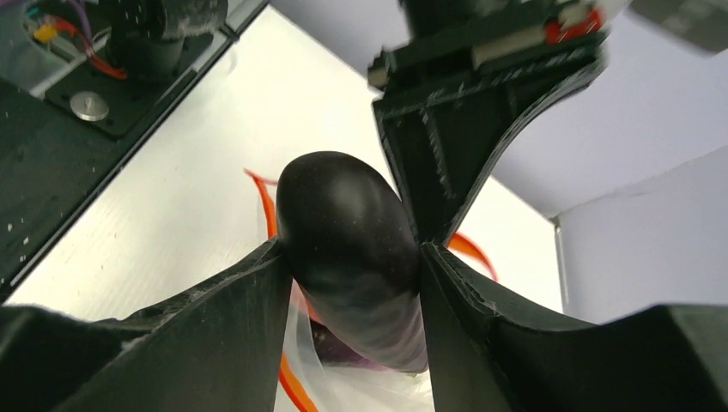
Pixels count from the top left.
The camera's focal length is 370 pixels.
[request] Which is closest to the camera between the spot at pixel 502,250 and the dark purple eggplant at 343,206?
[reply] the dark purple eggplant at 343,206
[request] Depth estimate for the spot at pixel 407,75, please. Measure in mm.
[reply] approximately 173 millimeters
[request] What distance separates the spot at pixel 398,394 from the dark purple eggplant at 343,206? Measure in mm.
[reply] approximately 372 millimeters
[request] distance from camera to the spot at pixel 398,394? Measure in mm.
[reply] approximately 410 millimeters
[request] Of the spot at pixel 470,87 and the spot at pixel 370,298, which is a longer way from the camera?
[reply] the spot at pixel 470,87
